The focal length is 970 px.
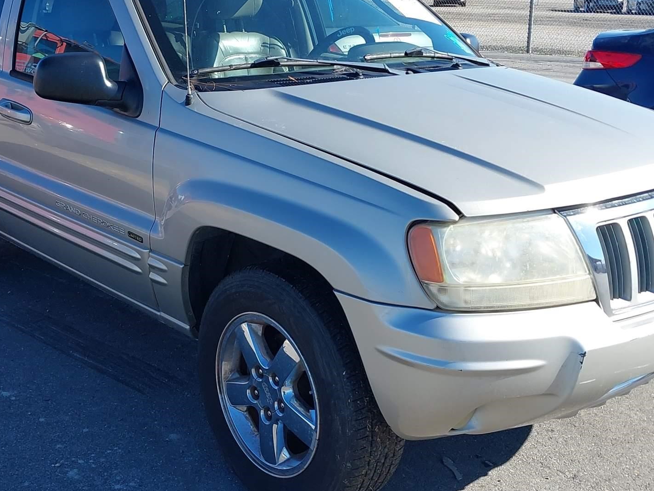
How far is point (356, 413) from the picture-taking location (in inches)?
120

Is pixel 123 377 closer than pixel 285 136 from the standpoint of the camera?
No

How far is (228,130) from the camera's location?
134 inches

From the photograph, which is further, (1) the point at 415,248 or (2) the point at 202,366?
(2) the point at 202,366

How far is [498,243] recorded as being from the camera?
9.48 feet

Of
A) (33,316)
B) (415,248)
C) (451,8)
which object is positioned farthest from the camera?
(451,8)

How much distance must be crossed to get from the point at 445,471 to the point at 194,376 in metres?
1.31

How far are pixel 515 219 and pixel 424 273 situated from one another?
32cm

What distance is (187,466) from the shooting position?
12.2 ft

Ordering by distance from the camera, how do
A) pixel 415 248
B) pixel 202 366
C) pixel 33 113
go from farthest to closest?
pixel 33 113
pixel 202 366
pixel 415 248

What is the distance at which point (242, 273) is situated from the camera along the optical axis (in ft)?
11.0

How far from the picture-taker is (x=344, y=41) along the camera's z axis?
13.9ft

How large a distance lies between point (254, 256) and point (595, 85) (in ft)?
14.8

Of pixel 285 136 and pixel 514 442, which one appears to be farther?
pixel 514 442

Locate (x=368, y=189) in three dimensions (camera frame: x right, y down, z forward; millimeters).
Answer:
(123, -167, 2948)

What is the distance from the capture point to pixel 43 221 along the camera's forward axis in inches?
174

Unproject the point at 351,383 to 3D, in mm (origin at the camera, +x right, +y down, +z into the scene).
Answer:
(76, 429, 3049)

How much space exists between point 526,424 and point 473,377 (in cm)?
34

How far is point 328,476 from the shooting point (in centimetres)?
315

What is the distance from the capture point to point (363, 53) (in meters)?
4.19

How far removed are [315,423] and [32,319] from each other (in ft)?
8.14

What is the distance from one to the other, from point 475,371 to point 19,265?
4022 mm

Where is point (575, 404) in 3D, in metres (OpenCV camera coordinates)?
(0.74, 0.48, 3.00)
